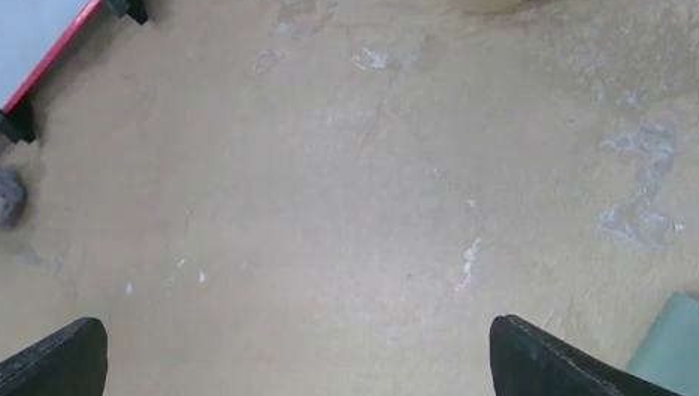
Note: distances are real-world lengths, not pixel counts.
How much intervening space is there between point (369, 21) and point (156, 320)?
0.819 ft

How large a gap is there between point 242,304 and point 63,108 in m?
0.246

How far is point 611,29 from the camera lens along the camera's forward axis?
0.336m

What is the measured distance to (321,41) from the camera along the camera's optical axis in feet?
1.368

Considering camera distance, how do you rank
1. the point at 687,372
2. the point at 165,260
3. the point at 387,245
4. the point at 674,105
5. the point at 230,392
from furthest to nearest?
the point at 165,260 → the point at 230,392 → the point at 387,245 → the point at 674,105 → the point at 687,372

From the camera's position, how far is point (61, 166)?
521mm

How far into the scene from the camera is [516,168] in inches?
13.70

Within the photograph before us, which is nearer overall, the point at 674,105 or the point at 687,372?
the point at 687,372

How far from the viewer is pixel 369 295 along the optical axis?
37.7 centimetres

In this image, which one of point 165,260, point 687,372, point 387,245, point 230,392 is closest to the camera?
point 687,372

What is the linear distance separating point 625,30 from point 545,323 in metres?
0.148

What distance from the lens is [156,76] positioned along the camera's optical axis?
48.3cm

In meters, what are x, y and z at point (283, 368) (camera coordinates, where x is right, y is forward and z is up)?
(-0.042, 0.398, -0.107)

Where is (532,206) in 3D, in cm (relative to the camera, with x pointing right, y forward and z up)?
(9.3, 34.1, -0.5)

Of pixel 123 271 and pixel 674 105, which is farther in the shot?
pixel 123 271

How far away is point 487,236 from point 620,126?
83 mm

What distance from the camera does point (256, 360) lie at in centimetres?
40.8

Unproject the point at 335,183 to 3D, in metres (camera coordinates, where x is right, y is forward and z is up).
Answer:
(-0.009, 0.398, 0.008)

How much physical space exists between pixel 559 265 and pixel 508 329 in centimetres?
20.4

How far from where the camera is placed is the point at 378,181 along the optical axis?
0.384 meters

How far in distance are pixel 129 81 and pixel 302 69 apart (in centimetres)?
15.8

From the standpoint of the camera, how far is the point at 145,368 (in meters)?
0.452

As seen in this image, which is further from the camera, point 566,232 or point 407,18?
point 407,18
